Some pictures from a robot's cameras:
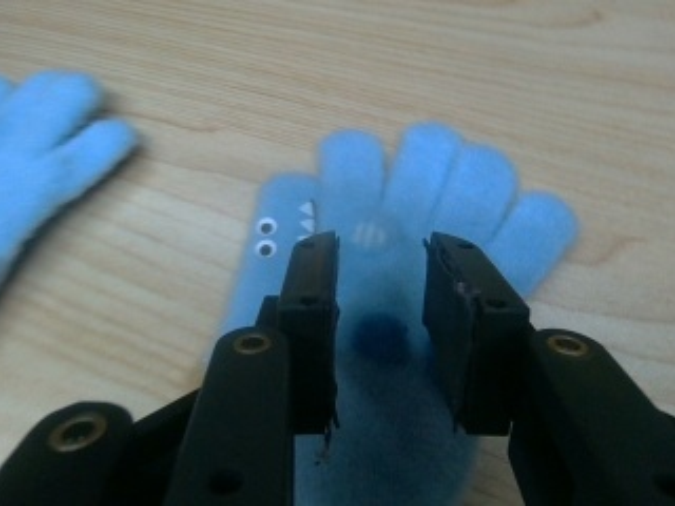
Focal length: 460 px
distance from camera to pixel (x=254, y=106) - 15.9cm
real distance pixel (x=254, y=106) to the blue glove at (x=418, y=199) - 7.0cm
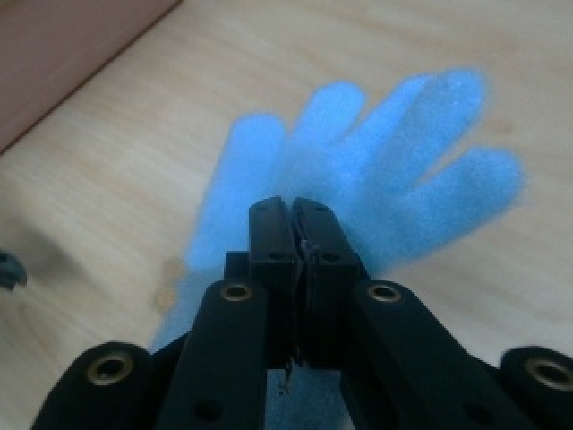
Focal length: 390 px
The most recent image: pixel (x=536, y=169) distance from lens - 21.2cm
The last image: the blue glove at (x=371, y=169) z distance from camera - 18.9cm
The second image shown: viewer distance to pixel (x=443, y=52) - 25.7cm
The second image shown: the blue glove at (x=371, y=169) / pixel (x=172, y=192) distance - 10.5cm
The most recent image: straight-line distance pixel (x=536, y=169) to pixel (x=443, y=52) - 9.6cm
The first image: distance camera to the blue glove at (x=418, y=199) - 12.7cm
